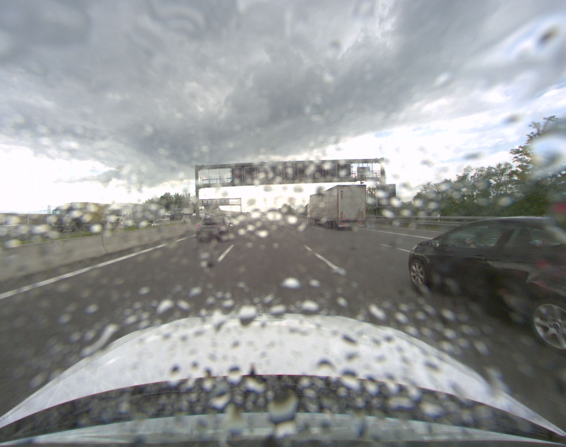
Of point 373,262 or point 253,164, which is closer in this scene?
point 373,262

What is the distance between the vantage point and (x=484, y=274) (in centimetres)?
417

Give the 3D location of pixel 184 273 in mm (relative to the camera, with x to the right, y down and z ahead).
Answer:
(-2639, 1314, 6985)

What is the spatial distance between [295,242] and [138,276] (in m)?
8.83

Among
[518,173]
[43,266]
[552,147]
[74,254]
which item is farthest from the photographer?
[518,173]

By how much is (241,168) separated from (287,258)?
28.0 m

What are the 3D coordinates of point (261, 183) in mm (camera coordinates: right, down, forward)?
(-3080, -5347, 35953)

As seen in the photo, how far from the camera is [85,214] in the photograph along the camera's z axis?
1410 inches

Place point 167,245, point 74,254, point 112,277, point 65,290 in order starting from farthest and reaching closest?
point 167,245
point 74,254
point 112,277
point 65,290

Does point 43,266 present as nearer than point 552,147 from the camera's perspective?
Yes

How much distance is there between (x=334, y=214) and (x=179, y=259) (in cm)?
1828

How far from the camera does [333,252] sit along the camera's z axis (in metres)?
10.7

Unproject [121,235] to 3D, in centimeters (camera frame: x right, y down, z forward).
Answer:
(-741, 55, 1168)

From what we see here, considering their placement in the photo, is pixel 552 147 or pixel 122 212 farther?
pixel 122 212

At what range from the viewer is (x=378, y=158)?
37.1m

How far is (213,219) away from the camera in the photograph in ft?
44.4

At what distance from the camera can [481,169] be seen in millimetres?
40526

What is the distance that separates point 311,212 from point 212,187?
14.3 m

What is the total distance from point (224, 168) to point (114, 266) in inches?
1159

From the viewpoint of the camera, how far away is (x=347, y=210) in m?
23.1

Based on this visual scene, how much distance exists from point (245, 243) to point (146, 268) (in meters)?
6.89

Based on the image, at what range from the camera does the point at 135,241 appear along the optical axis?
12.9 meters

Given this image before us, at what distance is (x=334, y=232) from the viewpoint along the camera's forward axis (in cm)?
2266
